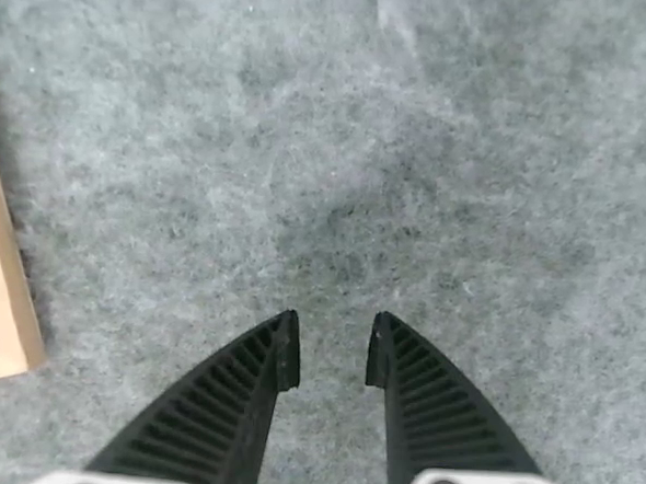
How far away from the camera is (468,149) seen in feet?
0.444

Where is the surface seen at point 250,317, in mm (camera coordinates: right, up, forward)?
(-20, -21, 138)

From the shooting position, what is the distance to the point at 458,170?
13.6 centimetres

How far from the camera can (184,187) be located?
13.5 centimetres

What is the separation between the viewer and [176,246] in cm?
13.6

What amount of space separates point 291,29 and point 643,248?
4.54 inches

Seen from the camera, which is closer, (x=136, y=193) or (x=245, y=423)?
(x=245, y=423)

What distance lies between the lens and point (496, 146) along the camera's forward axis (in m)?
0.135

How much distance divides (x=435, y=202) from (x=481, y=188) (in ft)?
0.043

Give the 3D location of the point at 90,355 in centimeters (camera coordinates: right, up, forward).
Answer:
(-6.4, -3.1, 13.8)

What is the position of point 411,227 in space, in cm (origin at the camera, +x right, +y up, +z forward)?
(2.5, 0.4, 13.7)

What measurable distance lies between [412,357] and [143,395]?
0.258 ft

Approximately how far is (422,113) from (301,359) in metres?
0.076

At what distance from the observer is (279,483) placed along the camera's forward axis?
0.143 metres

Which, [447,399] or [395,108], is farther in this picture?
[395,108]

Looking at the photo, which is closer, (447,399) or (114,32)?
(447,399)

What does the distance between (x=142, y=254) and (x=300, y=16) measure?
76mm

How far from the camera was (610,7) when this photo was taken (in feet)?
0.436

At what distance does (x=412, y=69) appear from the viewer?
5.22 inches

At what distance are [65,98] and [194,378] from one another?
8.5 cm

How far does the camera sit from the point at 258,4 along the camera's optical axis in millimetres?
131
